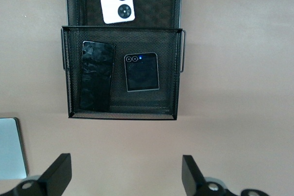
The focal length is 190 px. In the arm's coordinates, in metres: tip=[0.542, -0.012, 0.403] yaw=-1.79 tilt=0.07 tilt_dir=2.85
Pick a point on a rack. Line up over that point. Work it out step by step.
Rack: pixel (122, 46)
Where the gripper would land: (136, 85)
Error right in the picture ≈ -0.028 m
Error up in the picture ≈ 0.107 m
Picture right, in the arm's axes = (cos(yaw), sin(yaw)) = (cos(-1.79), sin(-1.79)) = (-0.217, -0.976)
Picture up, in the arm's axes = (-sin(yaw), cos(yaw)) = (0.976, -0.217)
Move = error right * picture right + error up * picture up = -0.028 * (-0.217, -0.976) + 0.107 * (0.976, -0.217) = (0.111, 0.004) m
Goal = tip + move = (0.542, -0.012) + (0.111, 0.004) = (0.653, -0.008) m
Length of the move = sqrt(0.111^2 + 0.004^2) = 0.111 m
Lined up before the move (within 0.02 m)? 0.111 >= 0.02, so no
